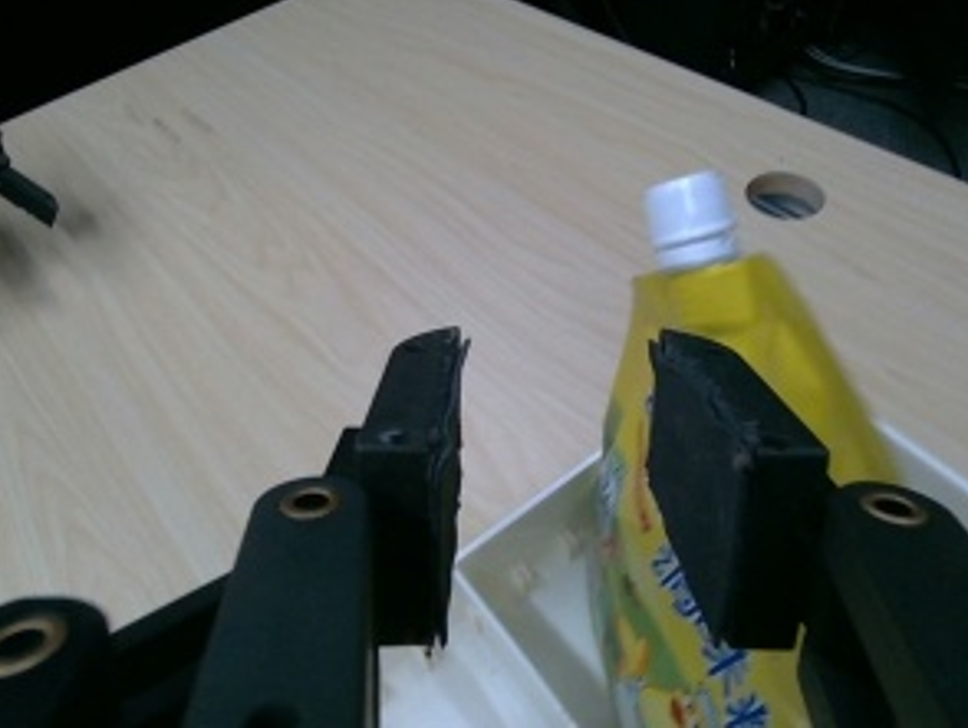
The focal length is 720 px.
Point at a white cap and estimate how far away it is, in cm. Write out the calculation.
Position in the image: (689, 205)
Endpoints: (681, 176), (701, 266)
Size in pixels = √((701 - 681)² + (266 - 176)²) = 92 px
Actual size ≈ 2.2 cm
Distance = focal length × actual size / size in pixels = 720 × 2.2 / 92 = 17.2 cm
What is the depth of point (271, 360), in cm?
41.7
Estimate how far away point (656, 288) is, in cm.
18.0
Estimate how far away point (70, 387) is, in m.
0.420
